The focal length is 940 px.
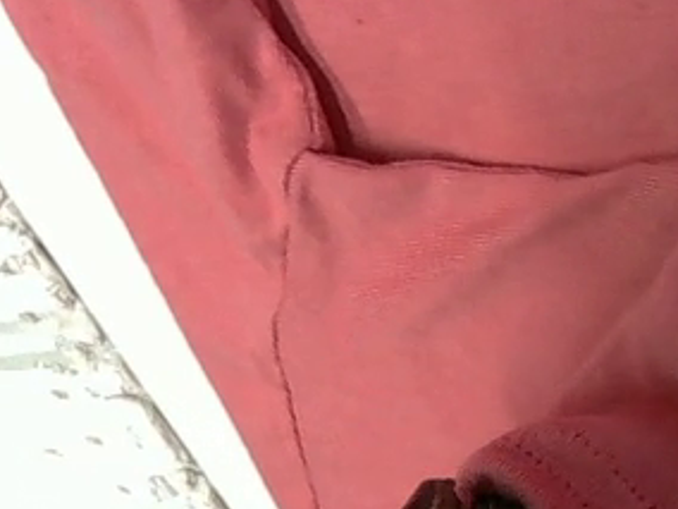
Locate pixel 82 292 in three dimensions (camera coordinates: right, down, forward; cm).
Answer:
(-6.5, 1.0, 25.0)

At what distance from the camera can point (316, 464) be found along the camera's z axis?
22.0 cm

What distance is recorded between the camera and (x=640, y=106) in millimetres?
130

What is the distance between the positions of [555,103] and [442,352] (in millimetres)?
56

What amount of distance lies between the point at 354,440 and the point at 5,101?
106mm

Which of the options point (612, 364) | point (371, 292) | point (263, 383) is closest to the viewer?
point (612, 364)

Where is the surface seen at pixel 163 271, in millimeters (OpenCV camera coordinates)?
(-37, 4, 210)

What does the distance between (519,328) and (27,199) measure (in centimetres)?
13.2

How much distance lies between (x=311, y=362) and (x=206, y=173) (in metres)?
0.046

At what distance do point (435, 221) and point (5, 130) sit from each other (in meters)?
0.115

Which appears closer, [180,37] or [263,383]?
[180,37]

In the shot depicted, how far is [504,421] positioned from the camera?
6.93 inches

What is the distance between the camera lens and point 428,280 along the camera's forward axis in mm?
166

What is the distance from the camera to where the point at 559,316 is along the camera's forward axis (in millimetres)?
155

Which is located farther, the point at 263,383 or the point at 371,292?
the point at 263,383

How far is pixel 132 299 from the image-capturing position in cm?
23.9

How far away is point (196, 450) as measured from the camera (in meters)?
0.265

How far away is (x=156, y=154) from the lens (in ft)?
0.616

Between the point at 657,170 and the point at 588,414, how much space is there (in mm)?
40

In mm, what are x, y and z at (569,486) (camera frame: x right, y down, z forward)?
(34, 34, 133)

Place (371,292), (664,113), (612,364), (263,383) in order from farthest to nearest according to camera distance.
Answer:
(263,383), (371,292), (612,364), (664,113)

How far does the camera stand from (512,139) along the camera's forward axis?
14.6cm
